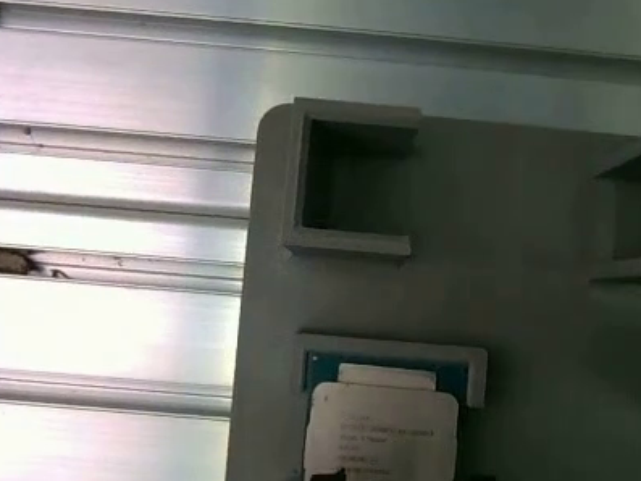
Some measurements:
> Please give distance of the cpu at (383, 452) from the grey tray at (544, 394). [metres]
~0.055 m
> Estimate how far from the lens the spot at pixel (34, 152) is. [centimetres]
~21.4 cm
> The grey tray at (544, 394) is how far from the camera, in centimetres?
~19.3 cm
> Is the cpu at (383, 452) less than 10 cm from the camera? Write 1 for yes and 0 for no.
0
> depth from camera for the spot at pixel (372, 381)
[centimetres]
~18.4 cm
